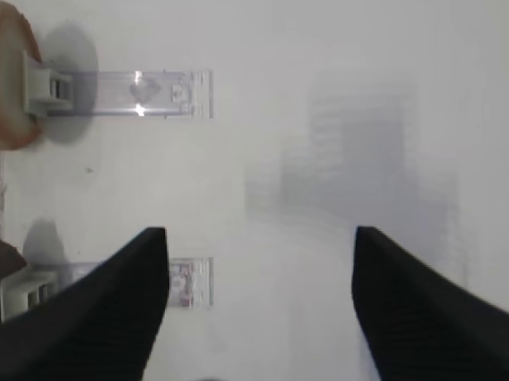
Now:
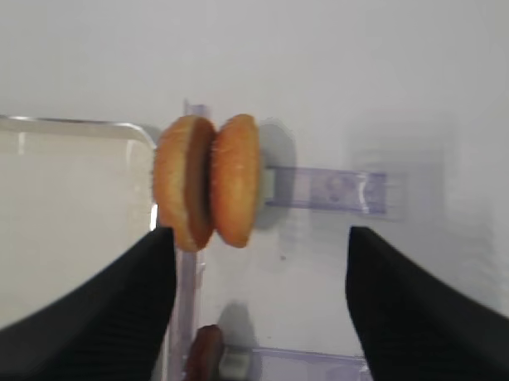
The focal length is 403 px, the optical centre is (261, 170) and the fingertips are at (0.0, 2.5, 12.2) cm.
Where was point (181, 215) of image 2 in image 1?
out of view
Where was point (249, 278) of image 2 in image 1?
[54, 195]
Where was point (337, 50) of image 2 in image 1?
out of view
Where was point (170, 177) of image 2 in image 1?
out of view
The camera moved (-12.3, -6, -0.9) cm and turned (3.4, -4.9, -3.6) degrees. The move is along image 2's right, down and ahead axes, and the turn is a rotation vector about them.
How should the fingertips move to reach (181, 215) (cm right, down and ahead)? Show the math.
Same point in image 1: out of view, so can't triangulate
Depth ~ 23.4 cm
Right of the camera = (x - centre x) * depth / focal length = (181 - 261) * 23.4 / 403 = -4.6 cm
Down from the camera = (y - centre y) * depth / focal length = (215 - 170) * 23.4 / 403 = 2.6 cm
From the fingertips = (right, down, depth) - fingertips = (-4.6, 2.6, 23.4) - (0.0, 2.5, 12.2) = (-4.6, 0.1, 11.2) cm
Is that point where the fingertips would close? no
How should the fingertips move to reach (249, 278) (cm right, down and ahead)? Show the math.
Same point in image 1: (54, 195)
Lens distortion: small
Without the rotation = (54, 195) rotated by (-3.4, 4.9, 3.6) degrees = (93, 206)
Parallax in x = 93 - 249 = -156 px
Pixels from centre = 93 - 261 = -168 px
Depth = (focal length * move right - pixels from centre * move ahead) / parallax = (403 * (-12.3) - (-168) * (-0.9)) / (-156) = (-4956.9 - 151.2) / (-156) = -5108.1 / (-156) = 32.7 cm
Right of the camera = (x - centre x) * depth / focal length = (249 - 261) * 32.7 / 403 = -1.0 cm
Down from the camera = (y - centre y) * depth / focal length = (278 - 170) * 32.7 / 403 = 8.8 cm
From the fingertips = (right, down, depth) - fingertips = (-1.0, 8.8, 32.7) - (0.0, 2.5, 12.2) = (-1.0, 6.3, 20.5) cm
Is that point where the fingertips would close? no
